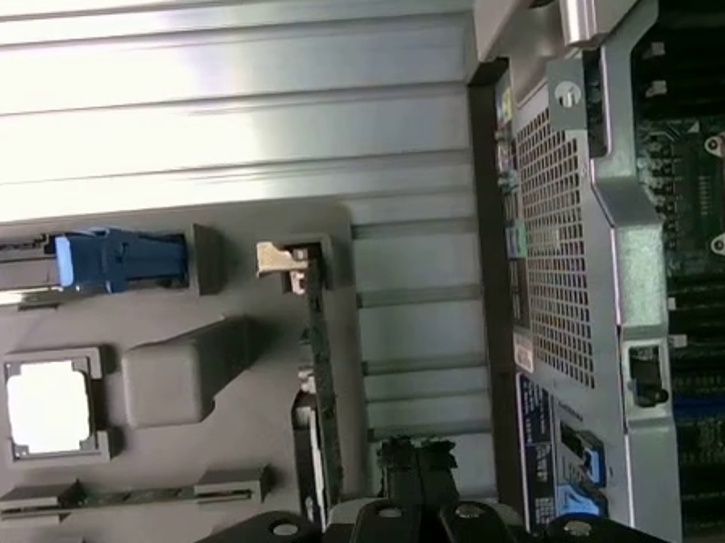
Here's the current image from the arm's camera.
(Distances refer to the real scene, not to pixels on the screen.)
Between the spot at pixel (703,454) and the spot at pixel (353,201), the distance is 0.246 meters.
The camera is separated from the spot at pixel (267,291) by 0.367 meters.
Seen from the camera, the spot at pixel (366,375) lies at a depth of 0.372 meters.
The z-distance from the camera to the spot at pixel (703,454) is 0.351 meters.
